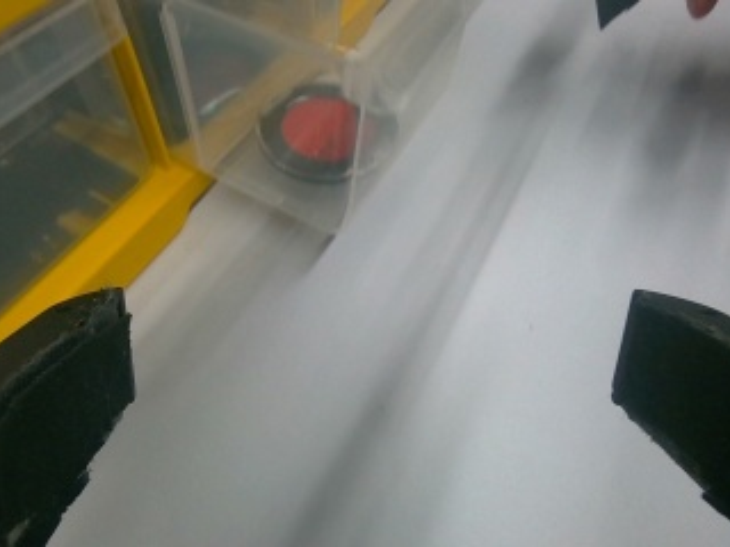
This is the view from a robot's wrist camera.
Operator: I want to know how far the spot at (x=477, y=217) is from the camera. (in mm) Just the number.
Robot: 246
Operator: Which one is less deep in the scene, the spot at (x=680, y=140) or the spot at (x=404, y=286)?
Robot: spot at (x=404, y=286)
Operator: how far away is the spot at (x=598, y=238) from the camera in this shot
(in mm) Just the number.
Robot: 244
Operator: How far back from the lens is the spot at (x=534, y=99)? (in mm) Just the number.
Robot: 305
